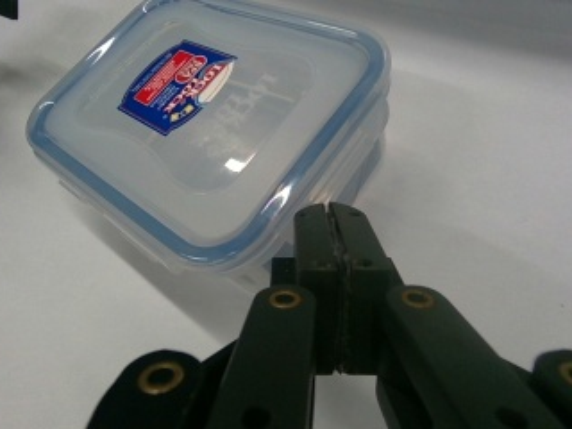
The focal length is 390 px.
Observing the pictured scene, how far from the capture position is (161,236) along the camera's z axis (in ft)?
0.368

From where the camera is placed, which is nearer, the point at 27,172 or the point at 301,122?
the point at 301,122

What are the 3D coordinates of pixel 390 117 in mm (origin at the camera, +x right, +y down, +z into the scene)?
(46, -43, 169)

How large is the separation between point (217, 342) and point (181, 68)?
101mm

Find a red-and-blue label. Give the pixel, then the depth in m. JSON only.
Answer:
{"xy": [174, 88], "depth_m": 0.136}

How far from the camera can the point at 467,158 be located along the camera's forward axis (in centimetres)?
14.9

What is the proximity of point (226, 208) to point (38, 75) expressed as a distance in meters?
0.240

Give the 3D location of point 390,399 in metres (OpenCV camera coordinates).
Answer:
(0.019, 0.033, 0.069)

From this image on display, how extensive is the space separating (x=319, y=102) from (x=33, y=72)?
25.3cm

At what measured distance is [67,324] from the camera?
16.8 centimetres

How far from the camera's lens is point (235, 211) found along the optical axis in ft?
0.357

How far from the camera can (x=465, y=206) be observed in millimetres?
141

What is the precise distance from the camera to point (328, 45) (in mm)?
126

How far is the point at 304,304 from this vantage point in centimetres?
6.9

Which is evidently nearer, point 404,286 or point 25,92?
point 404,286

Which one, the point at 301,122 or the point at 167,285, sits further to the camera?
the point at 167,285

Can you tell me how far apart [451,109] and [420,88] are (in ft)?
0.059

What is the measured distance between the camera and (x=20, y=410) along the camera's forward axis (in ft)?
0.511
